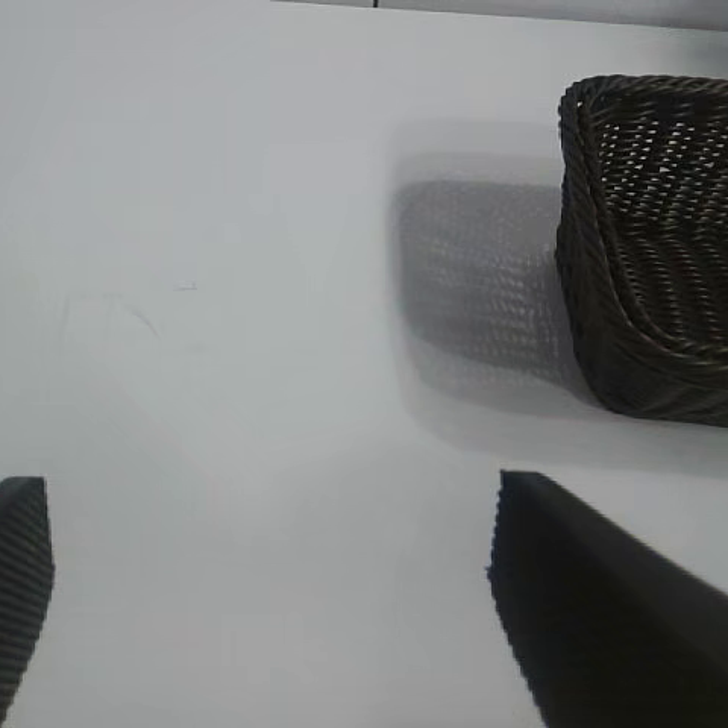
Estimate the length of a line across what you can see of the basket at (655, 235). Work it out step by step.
Physical span ≈ 18.9 cm
Edge pixels: (655, 76), (655, 417)
Span in pixels = 417 − 76 = 341 px
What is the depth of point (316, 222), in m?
0.499
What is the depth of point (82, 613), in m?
0.342
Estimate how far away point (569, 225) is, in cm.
43.3
